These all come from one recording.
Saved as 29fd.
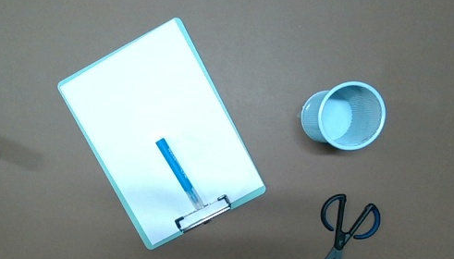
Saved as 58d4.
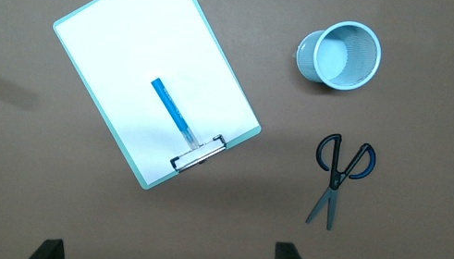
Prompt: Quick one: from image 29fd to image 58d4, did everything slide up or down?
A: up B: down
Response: A

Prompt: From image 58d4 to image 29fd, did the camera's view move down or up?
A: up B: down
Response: A

